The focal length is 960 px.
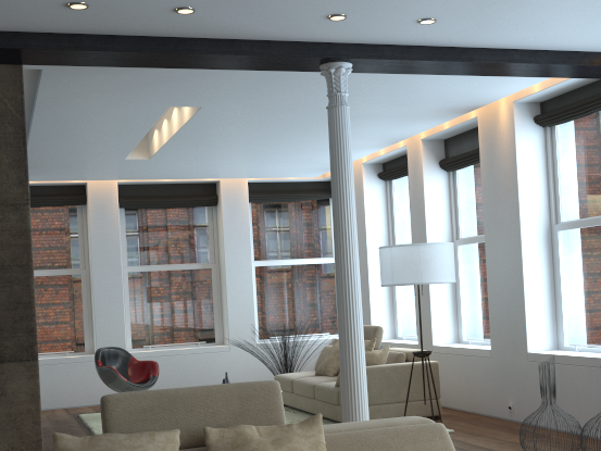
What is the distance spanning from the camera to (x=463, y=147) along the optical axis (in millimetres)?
10544

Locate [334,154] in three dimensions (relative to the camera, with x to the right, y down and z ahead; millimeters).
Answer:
(233, -482, 6650)

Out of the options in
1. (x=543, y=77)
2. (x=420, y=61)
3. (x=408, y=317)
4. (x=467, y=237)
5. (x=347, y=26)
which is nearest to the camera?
(x=347, y=26)

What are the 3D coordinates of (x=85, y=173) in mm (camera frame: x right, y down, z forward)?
(-2684, -645, 12191)

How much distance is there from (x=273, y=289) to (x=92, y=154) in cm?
418

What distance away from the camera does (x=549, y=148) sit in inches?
354

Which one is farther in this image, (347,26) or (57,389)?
(57,389)

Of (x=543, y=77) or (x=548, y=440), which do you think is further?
(x=543, y=77)

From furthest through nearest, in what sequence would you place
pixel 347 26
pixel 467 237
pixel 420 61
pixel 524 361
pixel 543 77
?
pixel 467 237 → pixel 524 361 → pixel 543 77 → pixel 420 61 → pixel 347 26

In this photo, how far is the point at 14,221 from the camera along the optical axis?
6.24m

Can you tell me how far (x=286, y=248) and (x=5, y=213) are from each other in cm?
819

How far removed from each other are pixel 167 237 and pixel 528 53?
774 centimetres

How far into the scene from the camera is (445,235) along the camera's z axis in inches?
429

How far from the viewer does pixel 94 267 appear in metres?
13.0

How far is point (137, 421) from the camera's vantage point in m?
4.04

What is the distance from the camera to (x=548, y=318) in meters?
8.89

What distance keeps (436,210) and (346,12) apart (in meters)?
5.31

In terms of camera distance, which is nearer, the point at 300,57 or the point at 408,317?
the point at 300,57

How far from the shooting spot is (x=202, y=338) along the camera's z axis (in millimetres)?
13710

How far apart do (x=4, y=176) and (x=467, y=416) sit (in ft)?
17.7

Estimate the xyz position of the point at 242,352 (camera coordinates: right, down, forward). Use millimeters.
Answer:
(-810, 1793, 13530)

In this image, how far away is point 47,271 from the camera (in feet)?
43.2

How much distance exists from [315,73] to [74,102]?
2060mm
